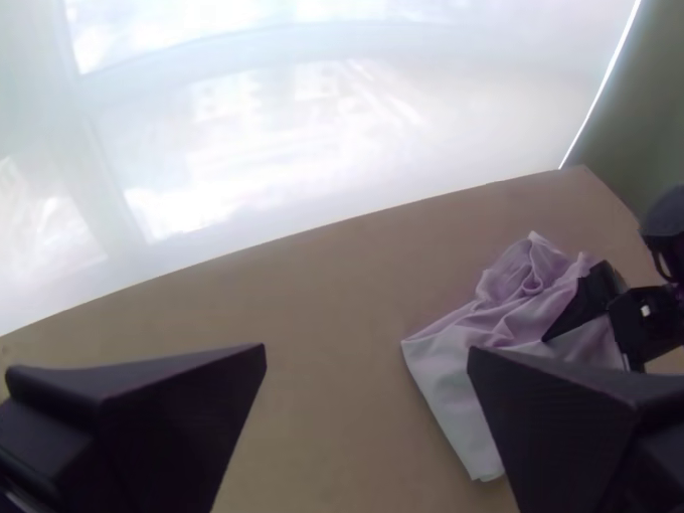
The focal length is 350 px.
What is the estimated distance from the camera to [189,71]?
1.424 feet

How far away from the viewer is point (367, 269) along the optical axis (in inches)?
17.31

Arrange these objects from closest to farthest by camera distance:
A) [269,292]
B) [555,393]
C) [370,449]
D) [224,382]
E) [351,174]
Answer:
[555,393] < [224,382] < [370,449] < [269,292] < [351,174]

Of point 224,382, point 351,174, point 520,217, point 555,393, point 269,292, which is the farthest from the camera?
point 351,174

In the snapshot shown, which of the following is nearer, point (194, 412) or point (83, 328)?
point (194, 412)

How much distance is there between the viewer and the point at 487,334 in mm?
353

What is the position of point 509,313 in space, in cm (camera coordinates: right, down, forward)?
(19.1, 6.5, 36.1)

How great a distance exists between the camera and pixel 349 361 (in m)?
0.362

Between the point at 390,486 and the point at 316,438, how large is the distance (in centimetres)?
8.9

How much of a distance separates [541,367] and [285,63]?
55.7 centimetres

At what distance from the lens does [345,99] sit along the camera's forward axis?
0.583 m

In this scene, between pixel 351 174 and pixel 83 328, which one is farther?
pixel 351 174

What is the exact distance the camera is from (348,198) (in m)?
0.781

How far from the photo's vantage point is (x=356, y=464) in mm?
294

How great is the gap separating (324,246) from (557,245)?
37.4 centimetres

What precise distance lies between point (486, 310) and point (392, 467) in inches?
7.85

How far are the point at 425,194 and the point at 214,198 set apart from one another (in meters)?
0.521

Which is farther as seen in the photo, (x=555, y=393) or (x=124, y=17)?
(x=124, y=17)

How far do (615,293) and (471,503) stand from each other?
0.252 metres

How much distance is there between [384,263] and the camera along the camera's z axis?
447 mm

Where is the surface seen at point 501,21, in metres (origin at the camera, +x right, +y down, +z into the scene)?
(0.311, -0.480, 0.528)

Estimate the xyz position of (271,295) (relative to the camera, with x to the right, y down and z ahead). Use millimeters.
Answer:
(-85, 46, 408)

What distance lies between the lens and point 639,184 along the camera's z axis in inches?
32.00
